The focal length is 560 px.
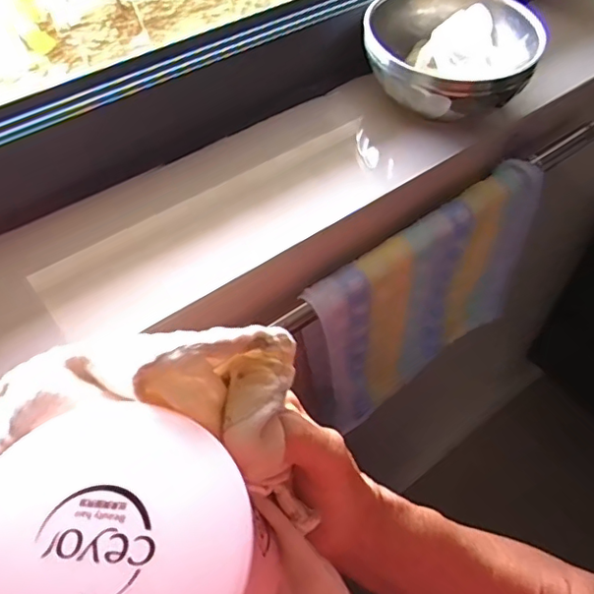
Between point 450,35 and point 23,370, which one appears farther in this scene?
point 450,35

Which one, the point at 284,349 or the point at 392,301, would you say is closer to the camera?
the point at 284,349

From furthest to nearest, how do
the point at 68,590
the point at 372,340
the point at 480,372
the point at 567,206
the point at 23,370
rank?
the point at 480,372, the point at 567,206, the point at 372,340, the point at 23,370, the point at 68,590

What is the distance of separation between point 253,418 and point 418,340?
0.373 meters

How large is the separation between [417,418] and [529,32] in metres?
1.125

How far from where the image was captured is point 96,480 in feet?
0.668

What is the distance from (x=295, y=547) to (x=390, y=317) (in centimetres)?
24.9

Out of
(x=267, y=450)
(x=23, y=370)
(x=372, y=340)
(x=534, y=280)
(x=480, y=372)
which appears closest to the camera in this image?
(x=267, y=450)

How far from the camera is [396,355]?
53.5 centimetres

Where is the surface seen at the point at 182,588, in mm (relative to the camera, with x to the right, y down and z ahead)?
(-36, 94, 185)

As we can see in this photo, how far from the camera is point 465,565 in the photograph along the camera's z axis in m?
0.306

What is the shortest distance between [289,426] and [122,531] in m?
0.073

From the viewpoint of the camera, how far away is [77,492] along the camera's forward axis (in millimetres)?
203

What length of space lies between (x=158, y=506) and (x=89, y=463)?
0.100ft

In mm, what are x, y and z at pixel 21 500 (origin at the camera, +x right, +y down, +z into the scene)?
(-94, 70, 202)

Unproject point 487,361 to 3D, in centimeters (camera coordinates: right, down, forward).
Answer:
(42.3, 14.3, 122.1)

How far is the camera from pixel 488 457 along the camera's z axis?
4.524 feet

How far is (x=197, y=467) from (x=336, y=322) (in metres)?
0.218

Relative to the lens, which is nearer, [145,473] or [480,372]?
[145,473]

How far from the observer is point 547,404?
1.183m

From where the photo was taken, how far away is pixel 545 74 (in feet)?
2.189

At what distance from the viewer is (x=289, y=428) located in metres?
0.233

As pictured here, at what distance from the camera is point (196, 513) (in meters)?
0.197
